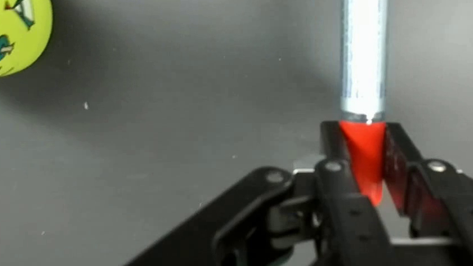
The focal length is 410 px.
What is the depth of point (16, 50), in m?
0.231
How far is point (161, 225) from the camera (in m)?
0.287
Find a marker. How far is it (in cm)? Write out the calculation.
Pixel: (364, 28)
Edge pixels: (341, 51), (386, 51)
Span in the image = 386 − 341 = 45 px
Actual span ≈ 1.6 cm
Distance from the camera = focal length × actual span / span in the image = 410 × 1.6 / 45 = 14.6 cm
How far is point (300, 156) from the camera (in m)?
0.268
